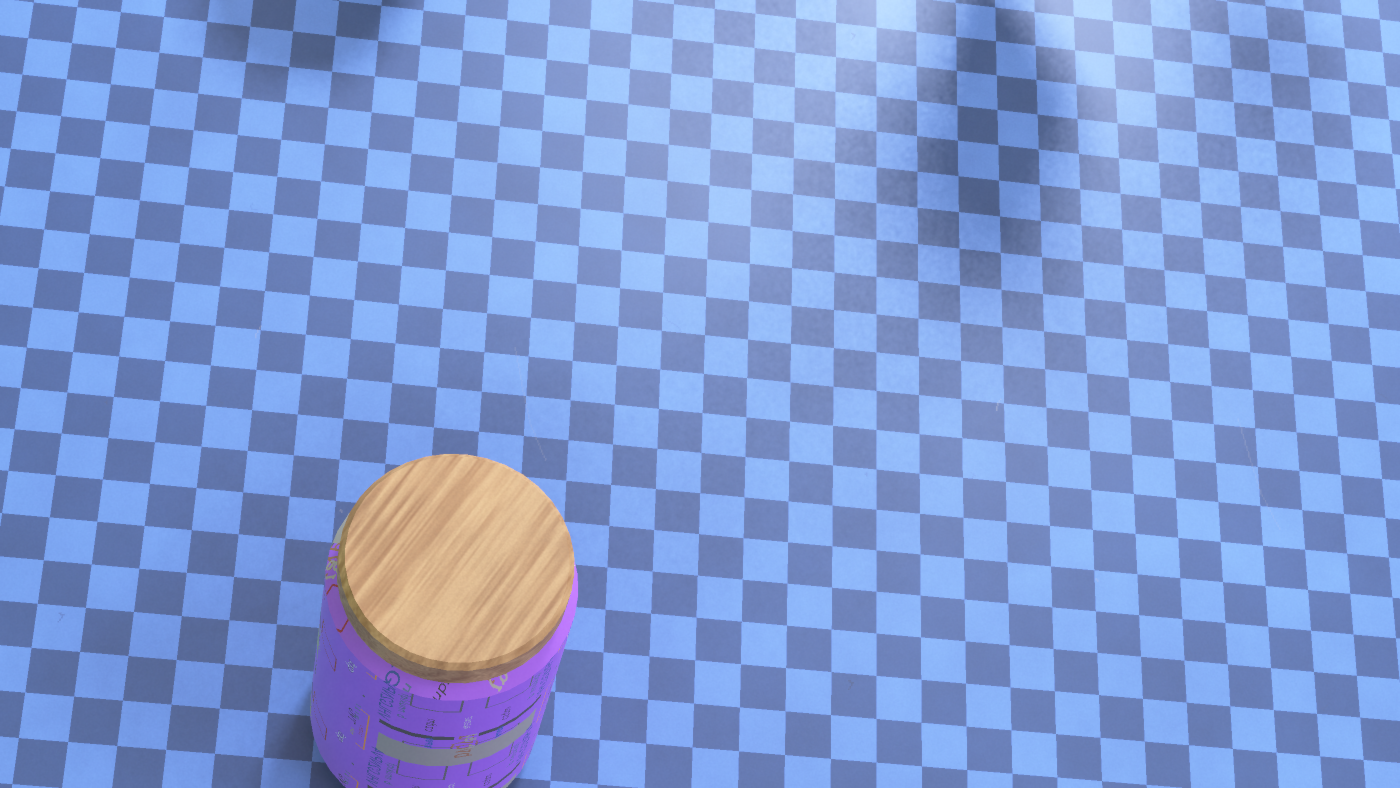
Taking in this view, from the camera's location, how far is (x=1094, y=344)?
121.7 cm

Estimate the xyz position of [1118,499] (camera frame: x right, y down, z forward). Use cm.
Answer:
(16.7, 4.2, 118.6)

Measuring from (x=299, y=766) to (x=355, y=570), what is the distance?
5.73 inches

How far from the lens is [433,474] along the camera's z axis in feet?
3.229

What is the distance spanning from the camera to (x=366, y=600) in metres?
0.960

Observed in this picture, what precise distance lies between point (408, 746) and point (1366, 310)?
0.471 metres

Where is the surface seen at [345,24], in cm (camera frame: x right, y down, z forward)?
(-14.7, -15.3, 123.0)

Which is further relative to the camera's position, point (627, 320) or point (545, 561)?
point (627, 320)

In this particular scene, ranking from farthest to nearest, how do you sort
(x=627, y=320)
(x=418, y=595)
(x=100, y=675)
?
1. (x=627, y=320)
2. (x=100, y=675)
3. (x=418, y=595)

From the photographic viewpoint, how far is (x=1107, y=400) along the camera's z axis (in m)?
1.206

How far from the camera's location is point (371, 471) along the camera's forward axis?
44.88 inches

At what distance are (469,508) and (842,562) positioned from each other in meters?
0.219

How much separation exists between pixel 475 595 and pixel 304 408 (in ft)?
0.676

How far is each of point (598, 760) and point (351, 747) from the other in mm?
106

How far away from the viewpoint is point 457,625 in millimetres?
961

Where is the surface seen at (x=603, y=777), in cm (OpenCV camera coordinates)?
(-3.6, 14.2, 109.9)

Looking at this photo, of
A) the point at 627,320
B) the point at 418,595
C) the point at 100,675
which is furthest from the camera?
the point at 627,320

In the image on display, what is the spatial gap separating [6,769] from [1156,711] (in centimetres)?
43.2

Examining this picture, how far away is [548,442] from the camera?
1158 mm

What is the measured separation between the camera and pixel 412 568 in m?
0.968

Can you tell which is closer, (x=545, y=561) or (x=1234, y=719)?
(x=545, y=561)

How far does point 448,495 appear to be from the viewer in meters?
0.982

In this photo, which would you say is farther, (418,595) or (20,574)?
(20,574)
